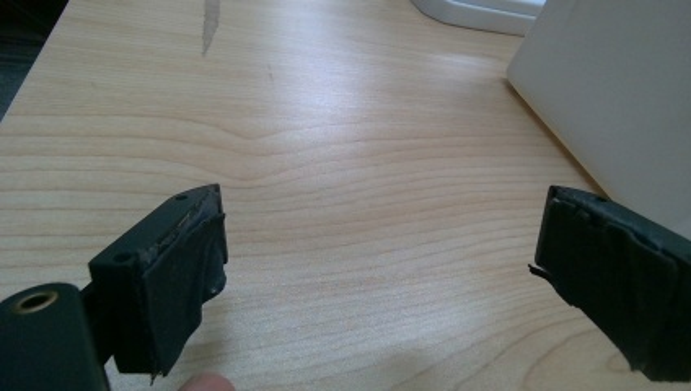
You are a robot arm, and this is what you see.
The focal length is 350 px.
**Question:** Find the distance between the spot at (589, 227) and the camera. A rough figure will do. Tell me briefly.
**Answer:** About 8 cm from the camera.

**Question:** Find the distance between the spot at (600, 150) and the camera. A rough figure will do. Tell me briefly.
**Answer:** About 20 cm from the camera.

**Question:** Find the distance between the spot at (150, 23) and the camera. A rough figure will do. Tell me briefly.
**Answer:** About 20 cm from the camera.

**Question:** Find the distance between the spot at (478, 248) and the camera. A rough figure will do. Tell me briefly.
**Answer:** About 15 cm from the camera.

